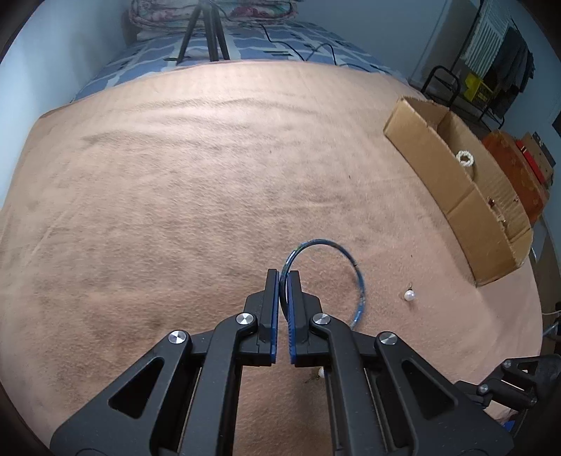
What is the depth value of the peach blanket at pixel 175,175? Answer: 18 cm
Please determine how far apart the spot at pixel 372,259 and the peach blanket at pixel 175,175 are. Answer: 19 cm
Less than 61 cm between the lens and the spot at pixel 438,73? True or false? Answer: false
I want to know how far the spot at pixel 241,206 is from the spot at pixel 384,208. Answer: 13 cm
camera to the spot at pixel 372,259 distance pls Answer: 17 cm
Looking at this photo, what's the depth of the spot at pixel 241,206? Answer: 17 cm
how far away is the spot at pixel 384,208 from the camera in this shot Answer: 20 cm
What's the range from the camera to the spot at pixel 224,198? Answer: 18 cm
